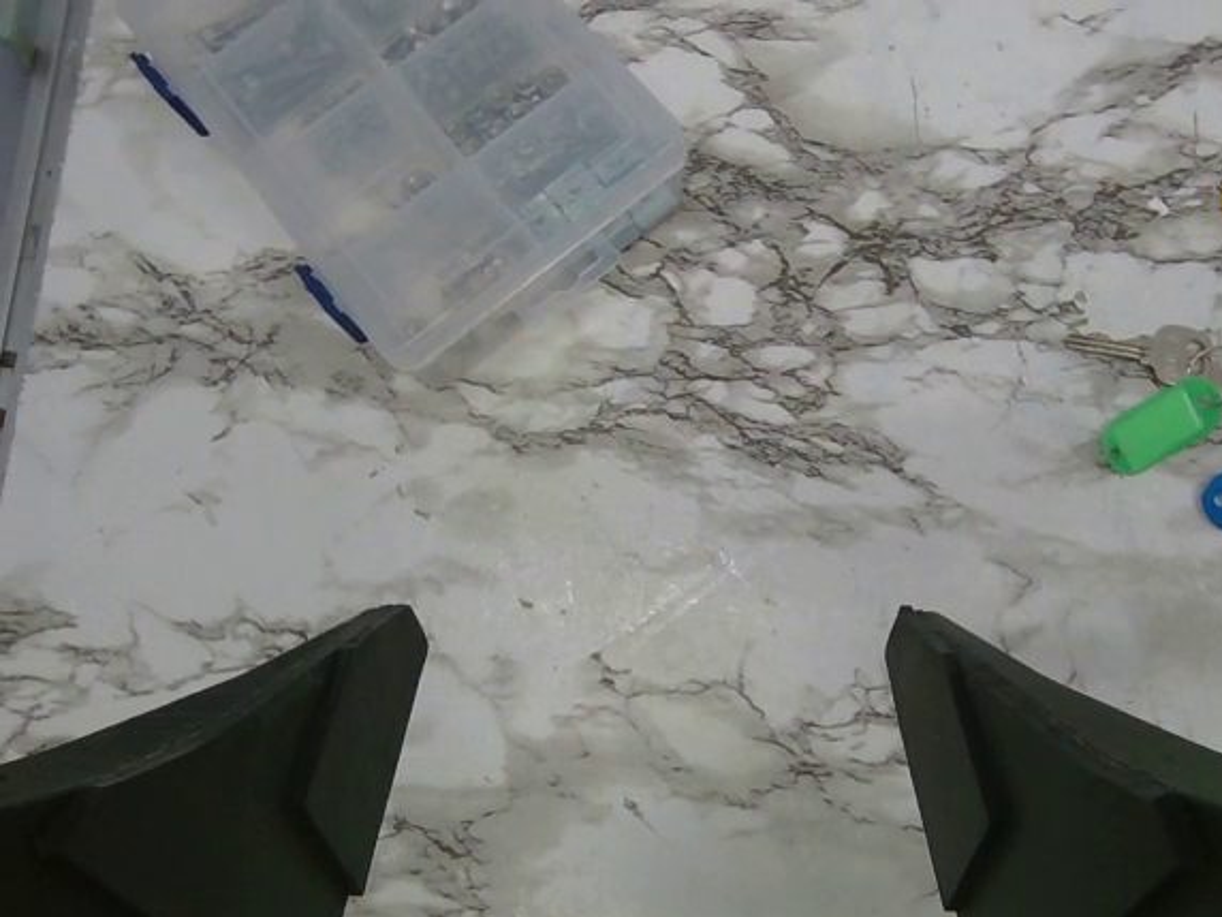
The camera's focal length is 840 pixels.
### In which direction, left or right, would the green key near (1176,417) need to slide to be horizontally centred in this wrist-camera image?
left

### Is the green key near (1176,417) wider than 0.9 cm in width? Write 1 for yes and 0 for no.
1

